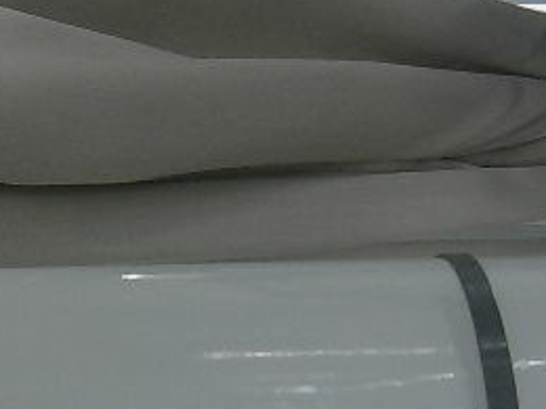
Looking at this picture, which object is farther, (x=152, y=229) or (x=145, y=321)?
(x=152, y=229)

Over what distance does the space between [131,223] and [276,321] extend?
37.8 cm

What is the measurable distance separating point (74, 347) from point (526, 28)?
53.8cm

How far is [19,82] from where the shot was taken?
22.98 inches

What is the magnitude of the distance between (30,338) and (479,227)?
0.43 meters

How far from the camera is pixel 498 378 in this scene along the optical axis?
0.779 ft

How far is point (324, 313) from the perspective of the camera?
254 mm

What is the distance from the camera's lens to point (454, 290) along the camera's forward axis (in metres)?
0.26

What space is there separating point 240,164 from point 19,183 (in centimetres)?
14.2

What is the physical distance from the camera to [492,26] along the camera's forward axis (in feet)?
2.29

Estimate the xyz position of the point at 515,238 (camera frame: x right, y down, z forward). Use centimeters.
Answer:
(15.8, 2.3, 64.5)

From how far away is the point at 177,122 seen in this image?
1.990ft

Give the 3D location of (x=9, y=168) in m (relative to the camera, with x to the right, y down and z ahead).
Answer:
(-0.162, -0.022, 0.591)

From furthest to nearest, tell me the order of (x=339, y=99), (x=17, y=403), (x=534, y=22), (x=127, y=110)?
(x=534, y=22)
(x=339, y=99)
(x=127, y=110)
(x=17, y=403)

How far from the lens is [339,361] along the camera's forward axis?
0.24 m

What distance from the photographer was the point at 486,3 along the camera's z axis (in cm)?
70.3

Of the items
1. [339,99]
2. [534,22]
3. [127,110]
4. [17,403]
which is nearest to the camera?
[17,403]

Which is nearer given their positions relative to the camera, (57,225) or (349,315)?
(349,315)

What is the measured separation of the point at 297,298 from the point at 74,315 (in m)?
0.06

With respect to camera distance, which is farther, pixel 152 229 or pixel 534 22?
pixel 534 22

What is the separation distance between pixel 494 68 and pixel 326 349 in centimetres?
49.5

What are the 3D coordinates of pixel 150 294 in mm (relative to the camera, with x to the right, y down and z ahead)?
(-34, 25, 263)

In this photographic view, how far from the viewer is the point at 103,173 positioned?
1.980 ft
